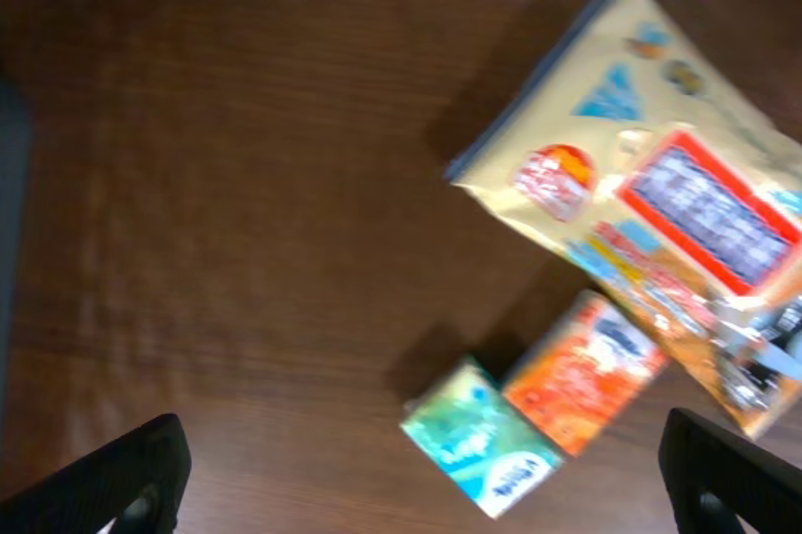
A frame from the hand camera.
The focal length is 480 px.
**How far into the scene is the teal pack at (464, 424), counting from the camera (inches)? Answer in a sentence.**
The distance between the lens and the teal pack at (464, 424) is 10.1 inches.

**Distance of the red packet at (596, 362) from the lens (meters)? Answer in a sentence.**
From where the picture was taken, the red packet at (596, 362) is about 0.252 meters away.

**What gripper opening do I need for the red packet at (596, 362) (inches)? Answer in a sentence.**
The red packet at (596, 362) has a width of 2.8 inches.

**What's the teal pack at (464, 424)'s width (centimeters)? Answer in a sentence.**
The real-world width of the teal pack at (464, 424) is close to 5.1 centimeters.

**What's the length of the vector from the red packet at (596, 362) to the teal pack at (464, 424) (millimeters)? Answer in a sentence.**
The segment joining the red packet at (596, 362) and the teal pack at (464, 424) has a length of 77 millimeters.

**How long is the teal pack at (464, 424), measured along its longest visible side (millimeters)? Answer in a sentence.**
The estimated length of the teal pack at (464, 424) is 76 millimeters.

